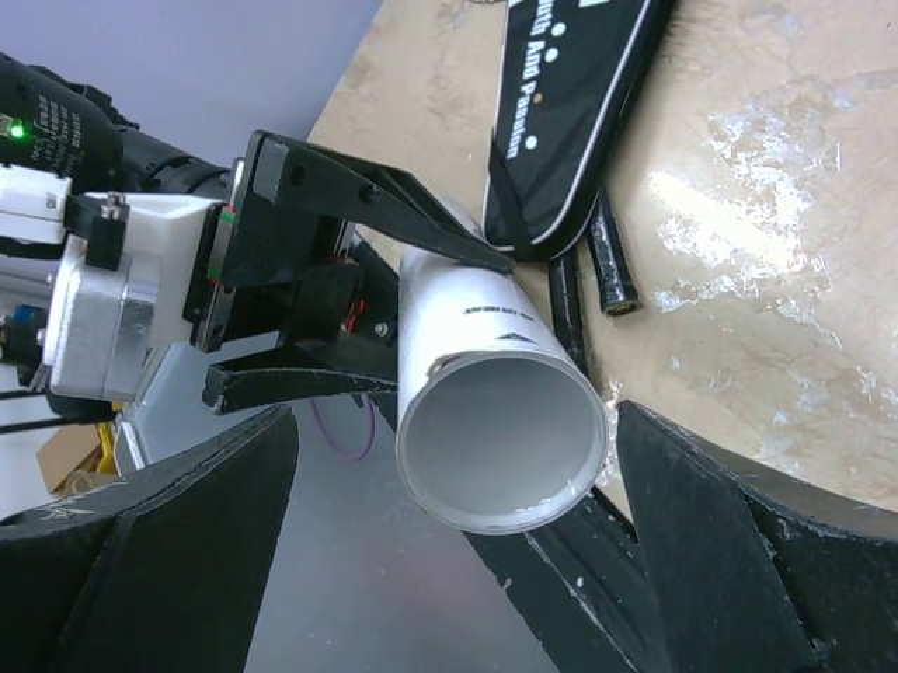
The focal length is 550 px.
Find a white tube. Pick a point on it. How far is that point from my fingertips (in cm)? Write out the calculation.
Where the fingertips would meet: pixel (454, 411), depth ≈ 14.9 cm
White tube: pixel (503, 426), depth ≈ 19.1 cm
Ahead = object depth − fingertip depth = 19.1 − 14.9 = 4.2 cm
Right of the fingertips ≈ 1.6 cm
Down from the fingertips ≈ 1.0 cm
Total distance = √(ahead² + right² + down²) = √(4.2² + 1.6² + 1.0²) = 4.6 cm
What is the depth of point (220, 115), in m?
0.707
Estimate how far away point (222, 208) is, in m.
0.207
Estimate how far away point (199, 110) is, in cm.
68.9
